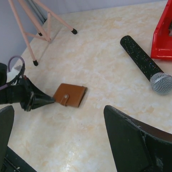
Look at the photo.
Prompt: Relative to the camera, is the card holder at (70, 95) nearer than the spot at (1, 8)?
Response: yep

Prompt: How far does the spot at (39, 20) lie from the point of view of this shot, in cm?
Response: 93.4 cm

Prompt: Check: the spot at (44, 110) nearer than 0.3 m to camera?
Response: nope

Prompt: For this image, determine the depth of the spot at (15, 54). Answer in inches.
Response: 32.9 in

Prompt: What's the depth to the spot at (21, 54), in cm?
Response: 86.9 cm

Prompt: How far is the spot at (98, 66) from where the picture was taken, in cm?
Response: 55.1 cm

